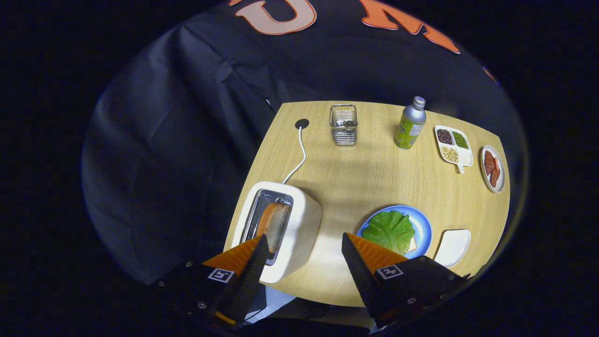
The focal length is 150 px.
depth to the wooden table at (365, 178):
0.401 m
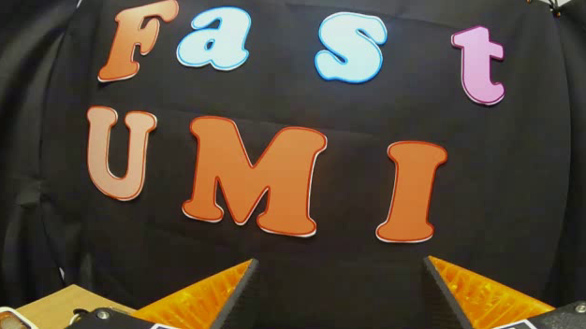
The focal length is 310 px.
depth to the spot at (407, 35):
0.804 m
